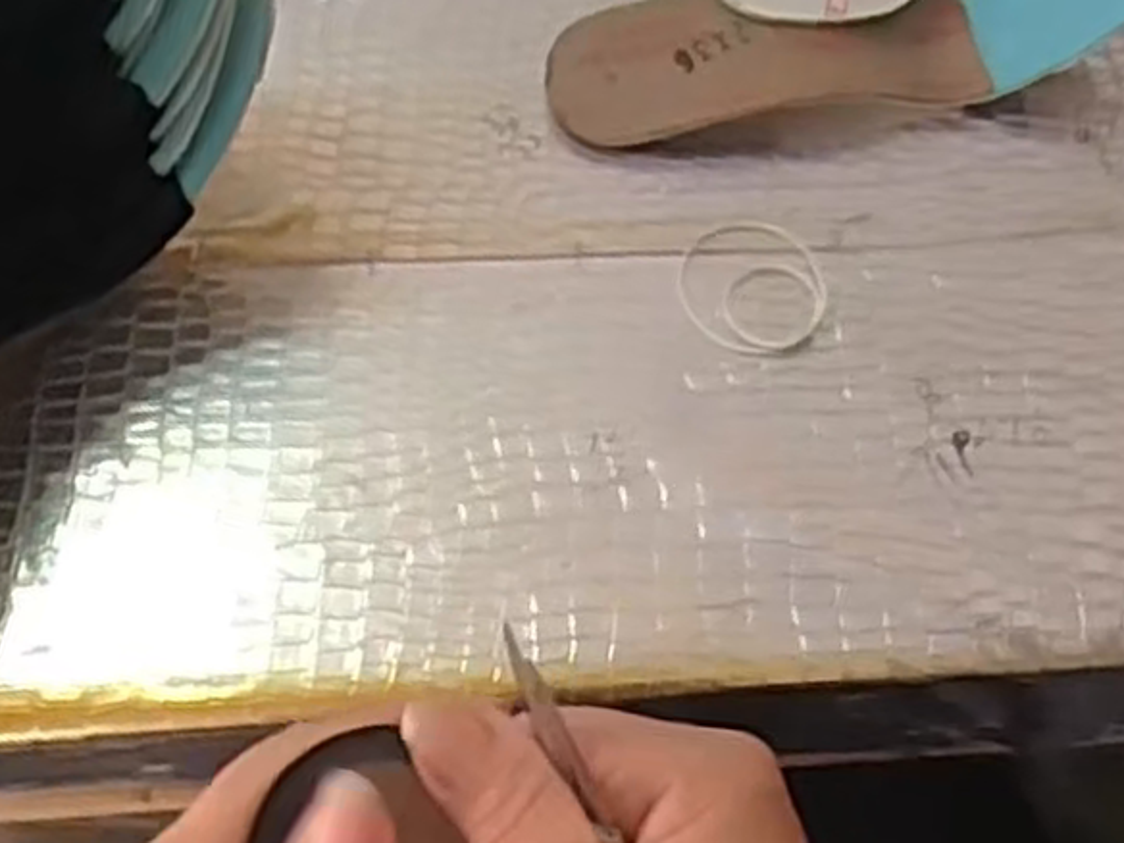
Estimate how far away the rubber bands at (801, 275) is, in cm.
41.7
